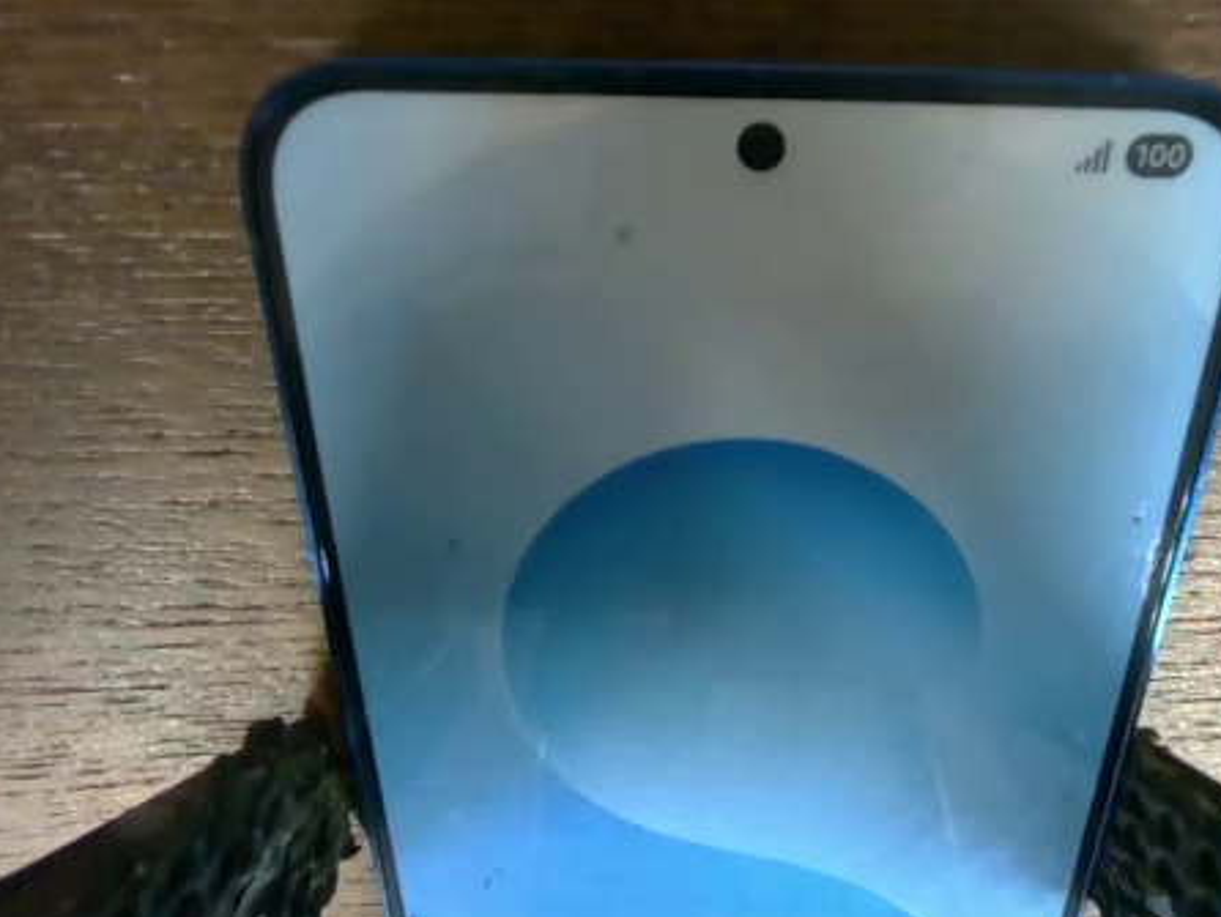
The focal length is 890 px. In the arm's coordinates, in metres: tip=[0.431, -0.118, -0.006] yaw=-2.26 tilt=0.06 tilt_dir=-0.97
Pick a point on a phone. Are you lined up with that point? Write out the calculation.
Phone: pixel (754, 338)
Spot straight below the gripper: (727, 779)
Error right in the image ≈ 0.001 m
Error up in the image ≈ 0.050 m
Image right, in the arm's axes = (cos(yaw), sin(yaw)) = (cos(-2.26), sin(-2.26)) = (-0.636, -0.772)
Image up, in the arm's axes = (-sin(yaw), cos(yaw)) = (0.772, -0.636)
Move = error right × image right + error up × image up = 0.001 × (-0.636, -0.772) + 0.050 × (0.772, -0.636) = (0.038, -0.033) m
Goal = tip + move = (0.431, -0.118) + (0.038, -0.033) = (0.469, -0.151) m
Distance to move = √(0.038² + (-0.033)²) = 0.050 m
Lined up (within 0.02 m)? 0.050 ≥ 0.02, so no
